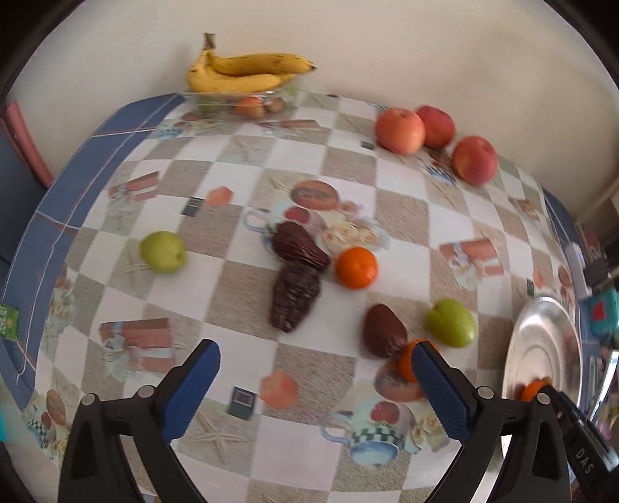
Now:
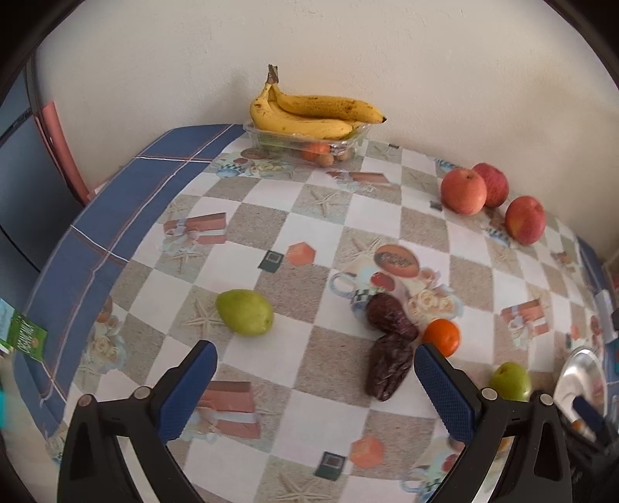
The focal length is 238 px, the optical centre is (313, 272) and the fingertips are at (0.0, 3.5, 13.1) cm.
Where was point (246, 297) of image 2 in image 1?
[158, 236]
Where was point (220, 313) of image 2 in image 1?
[142, 256]
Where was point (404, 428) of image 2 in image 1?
[319, 365]
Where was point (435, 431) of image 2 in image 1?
[356, 372]
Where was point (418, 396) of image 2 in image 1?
[331, 329]
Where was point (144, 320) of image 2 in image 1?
[90, 276]
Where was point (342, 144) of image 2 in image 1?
[268, 94]
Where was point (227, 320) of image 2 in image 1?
[146, 260]
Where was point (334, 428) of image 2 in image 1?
[243, 361]
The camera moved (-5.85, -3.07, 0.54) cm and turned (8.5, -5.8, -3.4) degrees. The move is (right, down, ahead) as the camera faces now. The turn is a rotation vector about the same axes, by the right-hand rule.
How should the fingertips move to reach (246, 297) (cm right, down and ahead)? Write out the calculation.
Same point in image 1: (158, 236)
Lens distortion: too large to triangulate
Depth by eye ≈ 17.9 cm
Right of the camera ≈ -5.2 cm
Down from the camera ≈ 1.9 cm
From the fingertips = (right, down, depth) − fingertips = (-5.2, 1.9, 17.9) − (0.0, 3.5, 13.1) = (-5.2, -1.6, 4.8) cm
Between the fingers? no
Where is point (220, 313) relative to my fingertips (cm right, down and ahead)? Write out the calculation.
Same point in image 1: (142, 256)
Lens distortion: too large to triangulate
Depth by eye ≈ 18.1 cm
Right of the camera ≈ -7.6 cm
Down from the camera ≈ 3.4 cm
From the fingertips = (right, down, depth) − fingertips = (-7.6, 3.4, 18.1) − (0.0, 3.5, 13.1) = (-7.6, -0.1, 5.0) cm
Between the fingers? no
